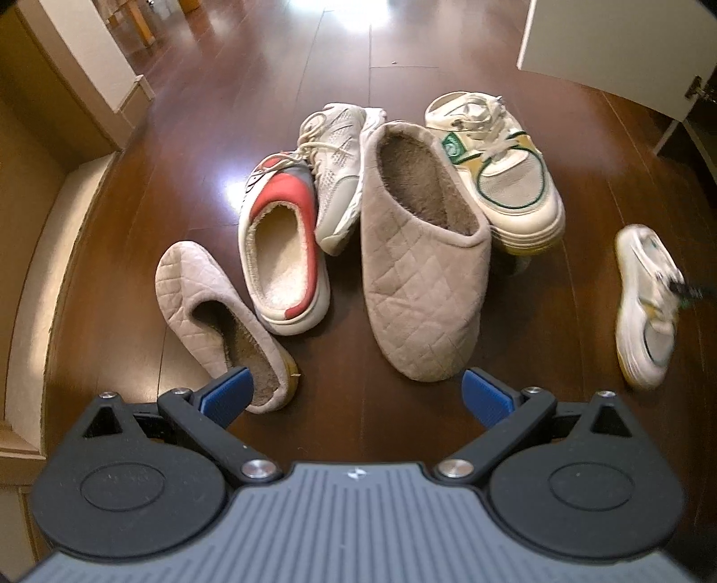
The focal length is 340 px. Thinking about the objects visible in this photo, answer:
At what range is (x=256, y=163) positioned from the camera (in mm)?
525

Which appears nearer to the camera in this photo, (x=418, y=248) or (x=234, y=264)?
(x=418, y=248)

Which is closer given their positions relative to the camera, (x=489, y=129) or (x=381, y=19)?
(x=489, y=129)

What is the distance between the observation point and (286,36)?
687 mm

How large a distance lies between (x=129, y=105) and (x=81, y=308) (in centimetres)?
52.9

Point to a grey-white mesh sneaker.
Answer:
(339, 165)

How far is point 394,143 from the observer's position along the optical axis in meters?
0.326

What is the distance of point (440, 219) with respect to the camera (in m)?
0.339

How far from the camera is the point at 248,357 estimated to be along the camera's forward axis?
387mm

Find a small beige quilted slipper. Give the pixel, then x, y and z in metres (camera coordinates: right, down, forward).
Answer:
(220, 309), at (-0.176, 0.012, 0.391)

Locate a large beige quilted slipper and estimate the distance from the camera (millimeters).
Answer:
(424,268), 319 millimeters

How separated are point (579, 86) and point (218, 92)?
33.15 inches

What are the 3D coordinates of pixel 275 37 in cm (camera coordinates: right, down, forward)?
(-24.0, -71.3, 69.4)

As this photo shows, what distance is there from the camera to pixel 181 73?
691 mm

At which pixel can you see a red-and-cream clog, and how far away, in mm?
(284, 244), 408 mm

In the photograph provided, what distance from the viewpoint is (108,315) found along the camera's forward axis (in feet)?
1.499

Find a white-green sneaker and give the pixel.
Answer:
(645, 309)

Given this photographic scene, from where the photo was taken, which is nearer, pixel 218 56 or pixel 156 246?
pixel 156 246

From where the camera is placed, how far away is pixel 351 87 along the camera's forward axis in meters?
0.576

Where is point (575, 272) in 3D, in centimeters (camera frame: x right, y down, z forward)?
(30.4, -3.7, 41.4)

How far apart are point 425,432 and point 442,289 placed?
0.556ft

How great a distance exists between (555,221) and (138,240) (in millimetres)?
621
